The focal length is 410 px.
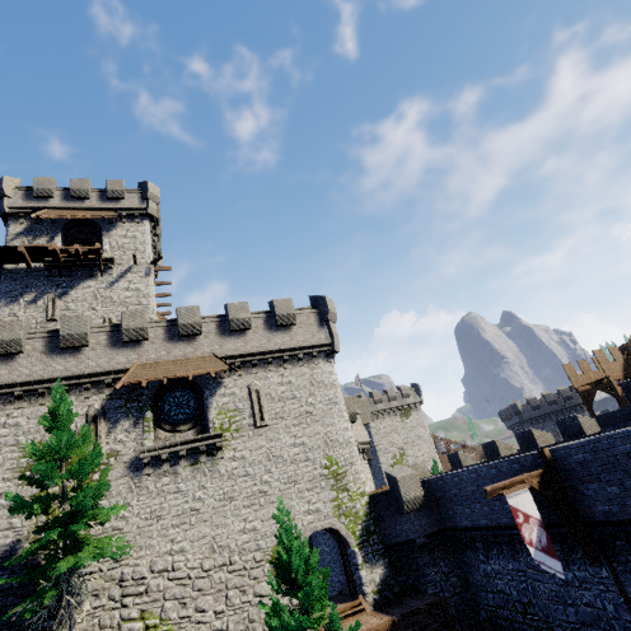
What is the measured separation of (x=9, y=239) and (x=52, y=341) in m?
13.3

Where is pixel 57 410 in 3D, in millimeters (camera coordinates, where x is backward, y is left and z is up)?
(-18266, 11242, -4095)

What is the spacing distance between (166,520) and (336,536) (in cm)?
917

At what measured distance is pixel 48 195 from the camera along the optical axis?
3178cm

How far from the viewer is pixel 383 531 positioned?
23367mm

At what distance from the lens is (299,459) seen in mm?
23770

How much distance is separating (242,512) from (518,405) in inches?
2214

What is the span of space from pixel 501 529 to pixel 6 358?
2572 centimetres

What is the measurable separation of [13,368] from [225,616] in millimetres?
15876

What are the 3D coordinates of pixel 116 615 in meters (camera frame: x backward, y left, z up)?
(-18.04, 8.36, -12.55)

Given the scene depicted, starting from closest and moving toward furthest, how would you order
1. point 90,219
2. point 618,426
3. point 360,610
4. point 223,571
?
point 618,426, point 223,571, point 360,610, point 90,219

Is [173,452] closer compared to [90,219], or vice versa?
[173,452]

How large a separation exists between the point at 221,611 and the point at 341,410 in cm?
1151

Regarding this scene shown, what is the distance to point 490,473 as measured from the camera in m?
19.3

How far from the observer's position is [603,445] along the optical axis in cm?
1416

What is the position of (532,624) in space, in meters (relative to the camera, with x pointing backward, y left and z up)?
(-18.61, -9.59, -13.57)

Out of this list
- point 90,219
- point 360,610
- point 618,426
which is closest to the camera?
point 618,426

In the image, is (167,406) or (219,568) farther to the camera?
(167,406)

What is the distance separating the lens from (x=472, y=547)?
70.8ft

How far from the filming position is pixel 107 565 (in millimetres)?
18961

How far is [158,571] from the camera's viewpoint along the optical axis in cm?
1928

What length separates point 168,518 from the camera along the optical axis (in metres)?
20.7

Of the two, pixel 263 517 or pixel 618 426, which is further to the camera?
pixel 263 517
